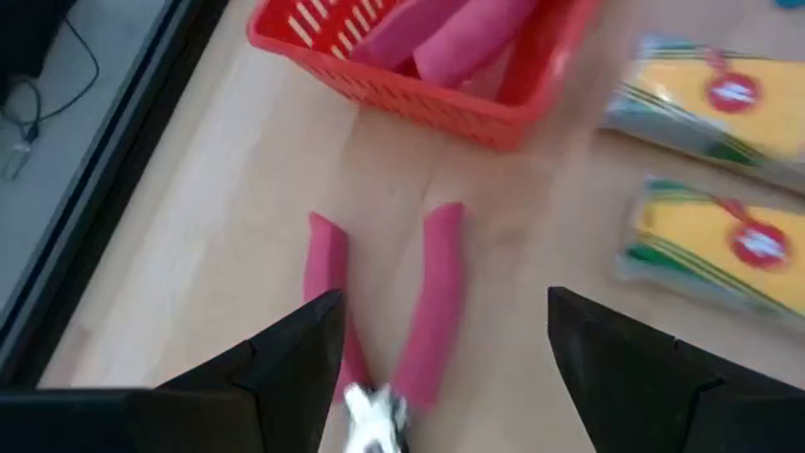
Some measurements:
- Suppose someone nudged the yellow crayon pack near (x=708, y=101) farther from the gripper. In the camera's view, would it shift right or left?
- Right
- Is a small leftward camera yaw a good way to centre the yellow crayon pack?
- No
